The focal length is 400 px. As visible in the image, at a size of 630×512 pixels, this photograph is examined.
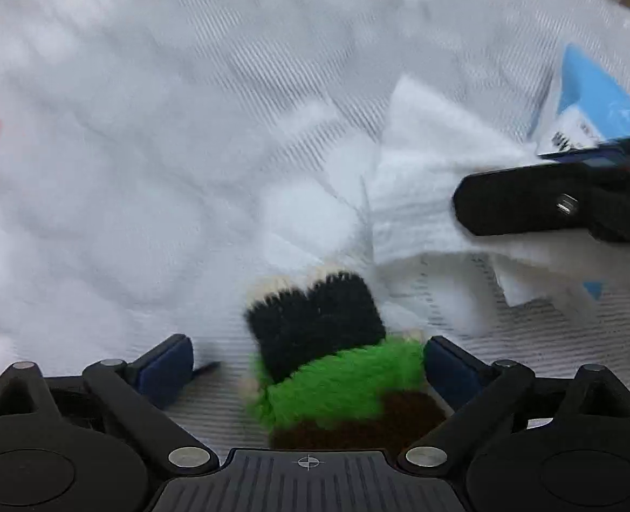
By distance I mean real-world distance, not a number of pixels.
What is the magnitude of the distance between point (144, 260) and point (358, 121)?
0.134m

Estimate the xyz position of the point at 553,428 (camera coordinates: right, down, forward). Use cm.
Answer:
(4.6, 3.4, 6.3)

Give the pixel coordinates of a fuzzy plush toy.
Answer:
[322, 361]

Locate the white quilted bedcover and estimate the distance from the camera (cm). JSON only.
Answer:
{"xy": [144, 101], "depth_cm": 22.8}

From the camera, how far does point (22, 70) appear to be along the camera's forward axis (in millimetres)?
266

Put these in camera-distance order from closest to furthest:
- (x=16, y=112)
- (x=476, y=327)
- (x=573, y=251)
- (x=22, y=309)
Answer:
(x=573, y=251) < (x=476, y=327) < (x=22, y=309) < (x=16, y=112)

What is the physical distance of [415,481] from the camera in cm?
5.7

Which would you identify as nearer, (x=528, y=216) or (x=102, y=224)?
(x=528, y=216)

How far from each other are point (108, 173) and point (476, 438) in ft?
0.756

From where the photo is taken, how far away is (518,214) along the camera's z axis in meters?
0.098

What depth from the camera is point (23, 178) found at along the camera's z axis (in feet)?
0.740

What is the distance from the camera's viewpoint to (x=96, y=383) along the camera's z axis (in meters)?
0.082

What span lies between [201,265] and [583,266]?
0.163 m

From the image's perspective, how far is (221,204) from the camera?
201 millimetres

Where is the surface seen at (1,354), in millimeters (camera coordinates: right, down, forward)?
(-194, 64, 190)

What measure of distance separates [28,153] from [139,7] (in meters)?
0.147

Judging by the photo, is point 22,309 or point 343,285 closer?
point 343,285

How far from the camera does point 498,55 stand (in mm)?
208

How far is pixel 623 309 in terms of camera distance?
6.27 inches
